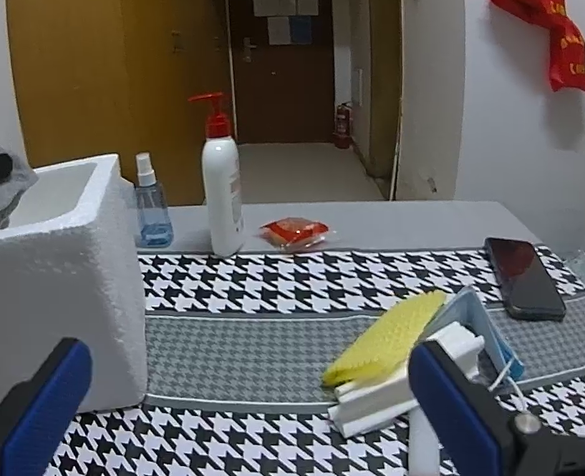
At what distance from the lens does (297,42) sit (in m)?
3.507

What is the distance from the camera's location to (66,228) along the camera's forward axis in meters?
0.192

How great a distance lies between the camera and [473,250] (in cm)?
48.6

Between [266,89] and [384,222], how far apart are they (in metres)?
3.524

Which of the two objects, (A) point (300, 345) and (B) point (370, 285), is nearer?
(A) point (300, 345)

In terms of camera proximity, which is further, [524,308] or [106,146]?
[106,146]

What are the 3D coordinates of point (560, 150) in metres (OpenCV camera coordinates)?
(1.154, -0.356, 1.306)

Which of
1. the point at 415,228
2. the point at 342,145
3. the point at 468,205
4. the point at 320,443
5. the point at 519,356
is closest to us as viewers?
the point at 320,443

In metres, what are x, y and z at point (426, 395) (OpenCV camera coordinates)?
(0.040, 0.045, 0.100)

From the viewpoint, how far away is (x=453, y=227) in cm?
54.7

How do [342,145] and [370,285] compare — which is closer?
[370,285]

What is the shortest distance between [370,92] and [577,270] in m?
2.031

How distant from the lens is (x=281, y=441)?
25.0 centimetres

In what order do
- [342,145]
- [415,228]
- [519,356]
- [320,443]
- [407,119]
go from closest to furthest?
[320,443]
[519,356]
[415,228]
[407,119]
[342,145]

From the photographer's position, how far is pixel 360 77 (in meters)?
3.137

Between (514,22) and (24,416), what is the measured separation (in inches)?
63.21

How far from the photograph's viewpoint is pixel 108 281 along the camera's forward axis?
220mm

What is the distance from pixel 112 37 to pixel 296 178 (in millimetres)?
1976

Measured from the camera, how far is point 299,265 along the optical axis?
1.526 feet

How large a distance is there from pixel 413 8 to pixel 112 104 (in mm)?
1508

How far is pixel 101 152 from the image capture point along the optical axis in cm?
144.8

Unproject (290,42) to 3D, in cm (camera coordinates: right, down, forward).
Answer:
(1.8, -195.7, 350.5)

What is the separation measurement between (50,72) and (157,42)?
1.822 feet
